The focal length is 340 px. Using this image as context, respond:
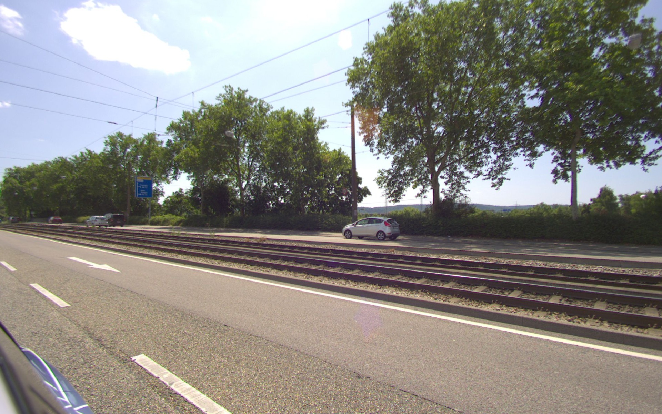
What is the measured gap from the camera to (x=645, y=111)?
18772 mm

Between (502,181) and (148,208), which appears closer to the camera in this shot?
(502,181)

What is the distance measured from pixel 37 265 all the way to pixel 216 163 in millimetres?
27219

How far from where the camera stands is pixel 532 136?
77.6 ft

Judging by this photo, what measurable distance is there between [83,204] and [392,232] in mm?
77433

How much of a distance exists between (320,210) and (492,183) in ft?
72.8

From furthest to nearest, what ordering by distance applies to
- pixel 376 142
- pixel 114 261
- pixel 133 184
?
pixel 133 184 → pixel 376 142 → pixel 114 261

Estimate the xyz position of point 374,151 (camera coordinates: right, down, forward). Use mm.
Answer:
(4283, -4666, 30253)

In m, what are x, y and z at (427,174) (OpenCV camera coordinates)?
(8.83, -2.61, 29.86)

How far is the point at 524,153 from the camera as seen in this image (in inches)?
967

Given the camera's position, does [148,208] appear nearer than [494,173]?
No

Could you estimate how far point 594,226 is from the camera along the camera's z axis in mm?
19943

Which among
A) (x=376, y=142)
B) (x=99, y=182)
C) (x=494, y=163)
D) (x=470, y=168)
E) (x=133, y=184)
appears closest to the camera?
(x=494, y=163)

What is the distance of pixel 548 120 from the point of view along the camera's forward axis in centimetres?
2103

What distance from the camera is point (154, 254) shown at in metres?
13.6

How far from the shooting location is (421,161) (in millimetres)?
33307

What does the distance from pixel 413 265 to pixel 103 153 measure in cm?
7051

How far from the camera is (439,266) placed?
9.76 meters

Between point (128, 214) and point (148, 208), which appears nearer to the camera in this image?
point (128, 214)

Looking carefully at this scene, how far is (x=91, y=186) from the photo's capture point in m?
61.0

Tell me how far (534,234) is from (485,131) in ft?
25.7

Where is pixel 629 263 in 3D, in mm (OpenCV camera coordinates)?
(8175, 1516, 9269)

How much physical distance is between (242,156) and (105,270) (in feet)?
154
